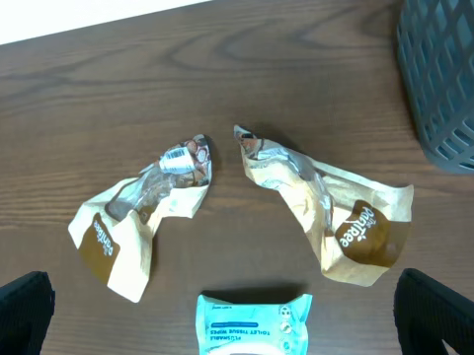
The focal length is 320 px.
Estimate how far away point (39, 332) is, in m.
0.093
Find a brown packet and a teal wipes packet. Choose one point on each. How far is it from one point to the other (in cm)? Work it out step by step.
Brown packet: pixel (113, 228), depth: about 37.0 cm
Teal wipes packet: pixel (253, 329), depth: about 31.7 cm
Gap across the image: about 18.0 cm
Depth gap = 37.0 - 31.7 = 5.3 cm
Straight-line distance = sqrt(gap across the image^2 + depth gap^2) = sqrt(18.0^2 + 5.3^2) = 18.8 cm
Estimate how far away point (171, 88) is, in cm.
48.4
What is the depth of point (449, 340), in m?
0.071
